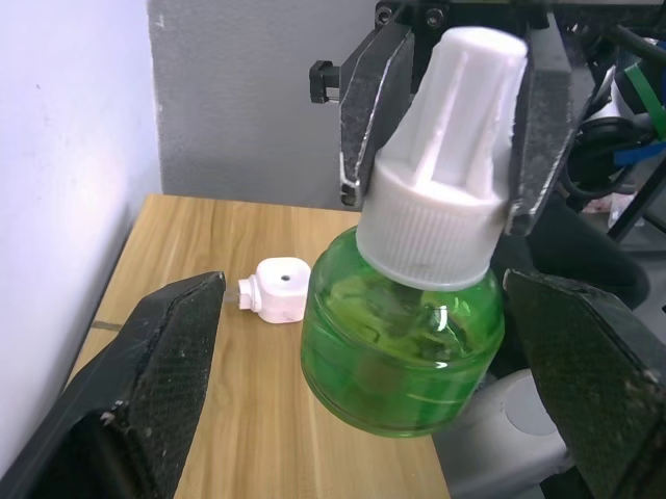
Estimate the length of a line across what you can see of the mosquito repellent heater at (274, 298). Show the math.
Actual size ≈ 6.7 cm
Edge pixels: (274, 258), (274, 323)
Size in pixels = 323 − 258 = 65 px
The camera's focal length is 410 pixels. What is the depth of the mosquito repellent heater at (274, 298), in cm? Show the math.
Depth = focal length × actual size ÷ size in pixels = 410 × 6.7 ÷ 65 = 42.3 cm
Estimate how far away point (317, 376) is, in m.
0.11
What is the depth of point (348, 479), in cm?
31.3
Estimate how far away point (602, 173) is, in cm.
28.9
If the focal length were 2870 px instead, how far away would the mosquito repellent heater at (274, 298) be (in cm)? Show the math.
Depth = focal length × actual size ÷ size in pixels = 2870 × 6.7 ÷ 65 = 295.8 cm
